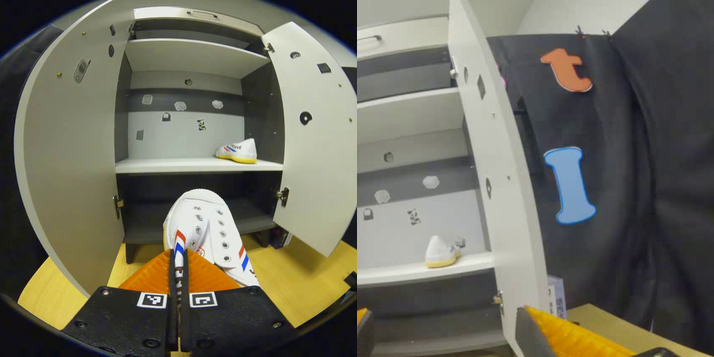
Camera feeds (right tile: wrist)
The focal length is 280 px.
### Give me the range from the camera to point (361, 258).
The depth is 27.3 inches.

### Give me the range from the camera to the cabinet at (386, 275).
The depth is 18.5 inches.

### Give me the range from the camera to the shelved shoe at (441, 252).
The depth is 20.9 inches.

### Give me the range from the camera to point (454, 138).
The depth is 35.1 inches.

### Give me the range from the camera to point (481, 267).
The depth is 21.0 inches.

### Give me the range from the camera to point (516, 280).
The depth is 15.4 inches.

